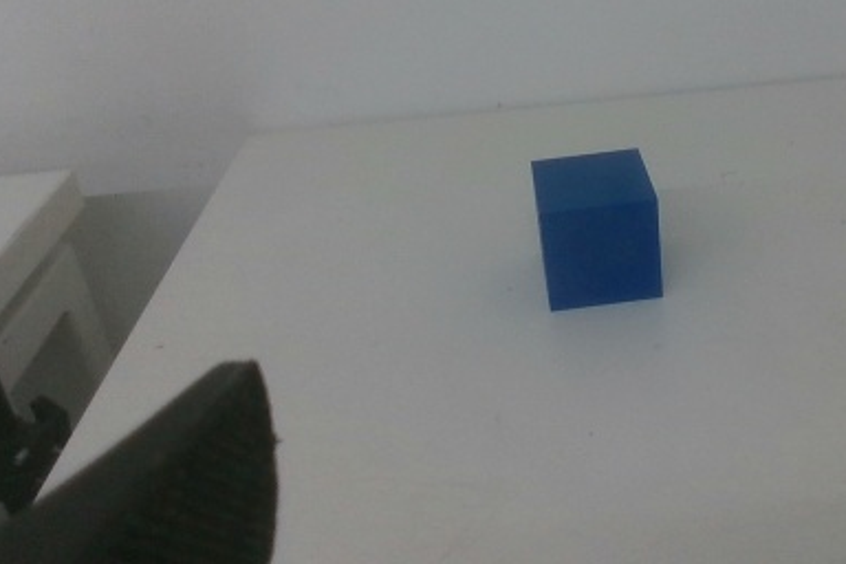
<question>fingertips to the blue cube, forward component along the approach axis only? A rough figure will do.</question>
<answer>About 28 cm.</answer>
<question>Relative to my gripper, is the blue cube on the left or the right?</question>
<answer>Right.</answer>
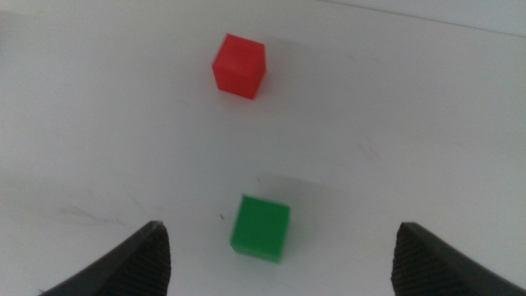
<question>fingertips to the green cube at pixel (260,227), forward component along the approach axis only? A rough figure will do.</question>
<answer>About 22 cm.</answer>
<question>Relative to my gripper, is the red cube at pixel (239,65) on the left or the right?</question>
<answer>Left.</answer>
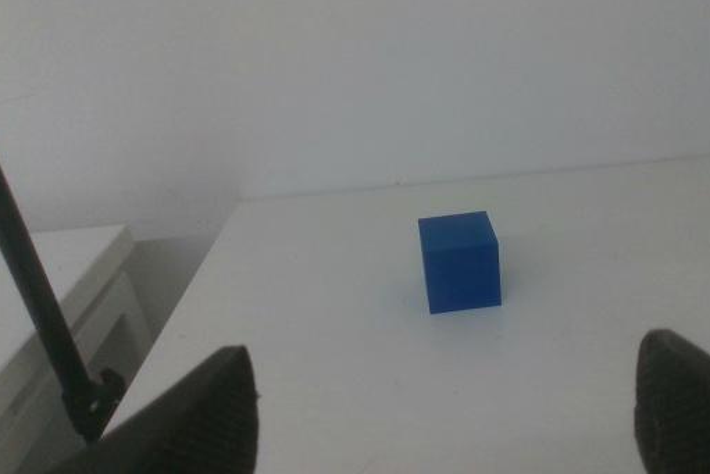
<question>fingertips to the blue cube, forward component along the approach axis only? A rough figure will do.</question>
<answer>About 28 cm.</answer>
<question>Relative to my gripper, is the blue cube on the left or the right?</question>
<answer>Right.</answer>
